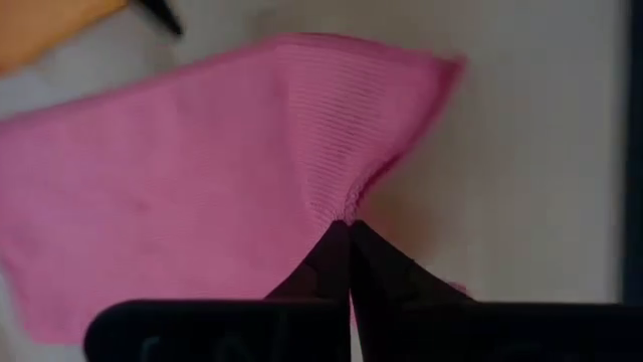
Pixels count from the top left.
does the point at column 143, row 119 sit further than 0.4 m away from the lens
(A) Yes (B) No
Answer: B
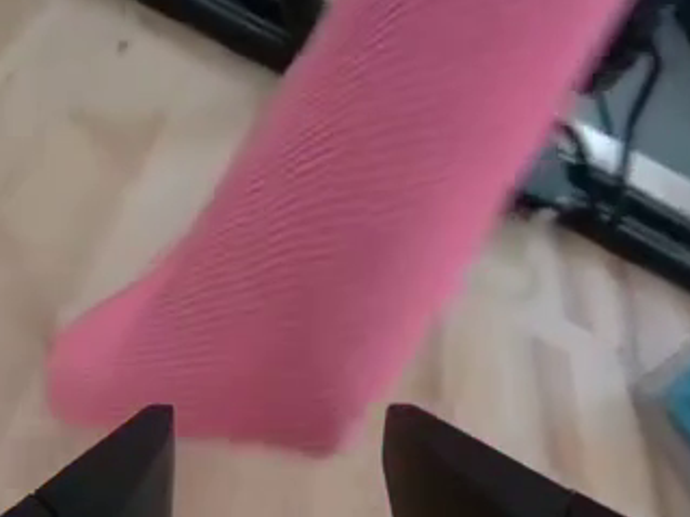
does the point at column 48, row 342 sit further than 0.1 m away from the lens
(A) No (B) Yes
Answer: B
